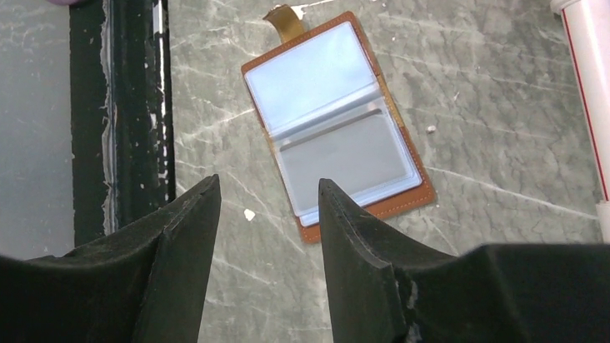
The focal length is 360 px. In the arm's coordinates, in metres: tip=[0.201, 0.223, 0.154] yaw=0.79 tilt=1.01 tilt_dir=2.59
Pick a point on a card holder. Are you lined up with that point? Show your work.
Card holder: pixel (327, 110)
Where the gripper would land if lowered vertically: (336, 183)
Error right in the image ≈ -0.004 m
Error up in the image ≈ 0.057 m
Image right, in the arm's axes = (cos(yaw), sin(yaw)) = (cos(0.79), sin(0.79)) = (0.704, 0.710)
Image up, in the arm's axes = (-sin(yaw), cos(yaw)) = (-0.710, 0.704)
Move = error right * image right + error up * image up = -0.004 * (0.704, 0.710) + 0.057 * (-0.710, 0.704) = (-0.043, 0.037) m
Goal = tip + move = (0.201, 0.223) + (-0.043, 0.037) = (0.158, 0.260) m
Distance to move = sqrt((-0.043)^2 + 0.037^2) = 0.057 m
Lined up (within 0.02 m)? 0.057 >= 0.02, so no
